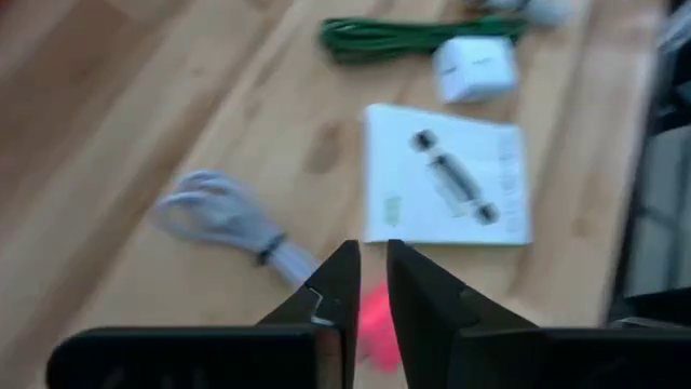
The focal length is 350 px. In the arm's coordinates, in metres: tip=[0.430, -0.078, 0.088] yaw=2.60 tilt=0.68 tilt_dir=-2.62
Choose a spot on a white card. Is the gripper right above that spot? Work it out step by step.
White card: at (448, 178)
Where the gripper would land: (305, 268)
Gap right in the image ≈ 0.089 m
Gap up in the image ≈ 0.057 m
Image right, in the arm's axes = (cos(yaw), sin(yaw)) = (cos(2.60), sin(2.60)) = (-0.857, 0.516)
Image up, in the arm's axes = (-sin(yaw), cos(yaw)) = (-0.516, -0.857)
Move = gap right × image right + gap up × image up = 0.089 × (-0.857, 0.516) + 0.057 × (-0.516, -0.857) = (-0.106, -0.003) m
Target = tip + move = (0.430, -0.078) + (-0.106, -0.003) = (0.324, -0.081) m
Distance to move = √((-0.106)² + (-0.003)²) = 0.106 m
Lined up (within 0.02 m)? 0.106 ≥ 0.02, so no
